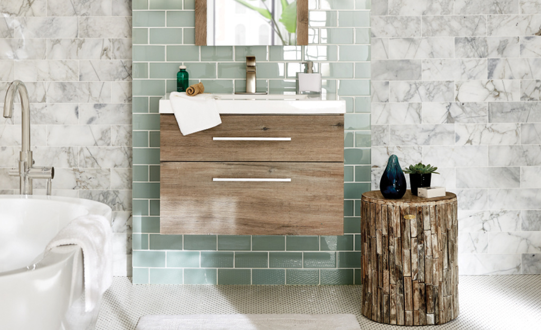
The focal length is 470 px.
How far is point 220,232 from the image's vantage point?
2.38 meters

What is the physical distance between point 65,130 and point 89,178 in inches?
13.3

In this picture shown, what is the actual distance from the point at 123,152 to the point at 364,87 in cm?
155

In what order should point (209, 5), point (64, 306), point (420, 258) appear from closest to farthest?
point (64, 306) < point (420, 258) < point (209, 5)

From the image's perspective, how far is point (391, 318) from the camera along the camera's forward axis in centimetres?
230

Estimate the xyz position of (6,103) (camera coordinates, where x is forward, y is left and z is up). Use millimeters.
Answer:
(1881, 1062, 246)

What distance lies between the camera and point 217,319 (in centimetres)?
238

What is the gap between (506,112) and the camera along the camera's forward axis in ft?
9.73

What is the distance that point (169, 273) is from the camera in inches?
114

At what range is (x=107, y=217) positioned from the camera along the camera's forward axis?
1699 millimetres

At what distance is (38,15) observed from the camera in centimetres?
290

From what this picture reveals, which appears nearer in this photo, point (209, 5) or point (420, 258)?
point (420, 258)

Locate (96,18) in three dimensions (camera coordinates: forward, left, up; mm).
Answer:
(2906, 1081, 911)

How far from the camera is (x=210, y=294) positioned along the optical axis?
273cm

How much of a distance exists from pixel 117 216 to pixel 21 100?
1155 millimetres

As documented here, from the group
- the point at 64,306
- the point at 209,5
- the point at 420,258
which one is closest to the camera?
the point at 64,306

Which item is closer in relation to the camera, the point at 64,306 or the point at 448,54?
the point at 64,306

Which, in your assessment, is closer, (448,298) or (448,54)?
(448,298)

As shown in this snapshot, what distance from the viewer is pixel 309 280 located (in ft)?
9.47

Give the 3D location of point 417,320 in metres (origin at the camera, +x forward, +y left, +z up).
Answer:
(2.29, -0.72, -0.76)

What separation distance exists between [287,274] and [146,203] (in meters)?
0.97

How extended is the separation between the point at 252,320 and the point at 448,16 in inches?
85.4

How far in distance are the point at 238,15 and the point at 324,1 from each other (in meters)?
0.51
